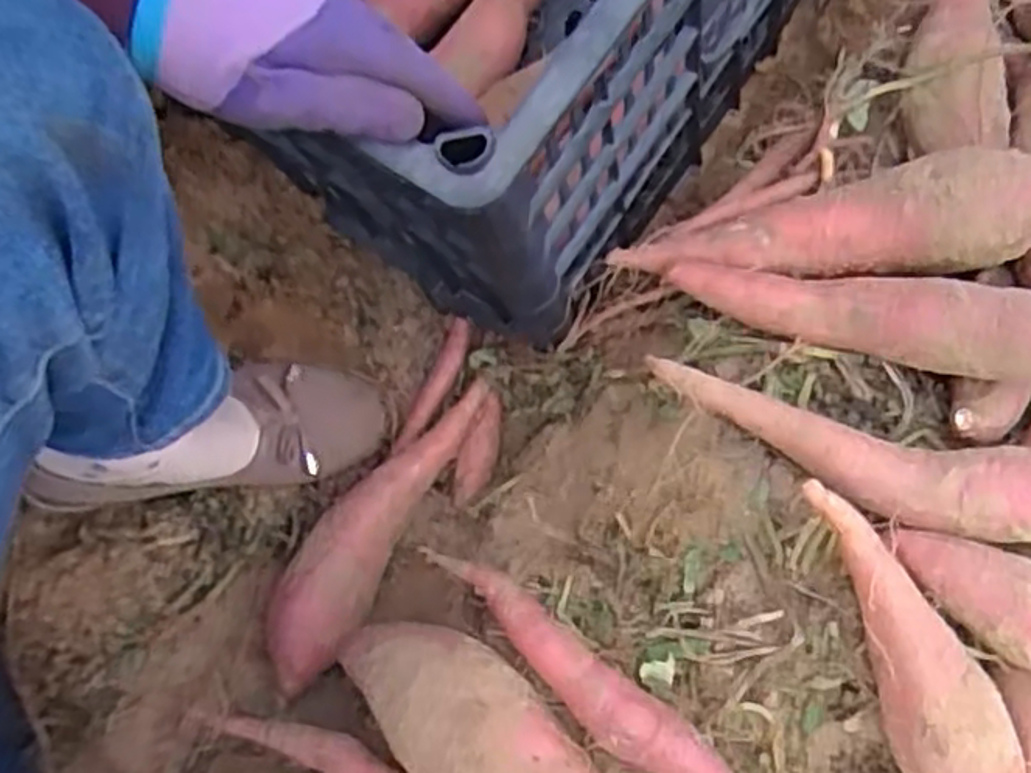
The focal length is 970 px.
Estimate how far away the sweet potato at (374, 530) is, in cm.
62.5
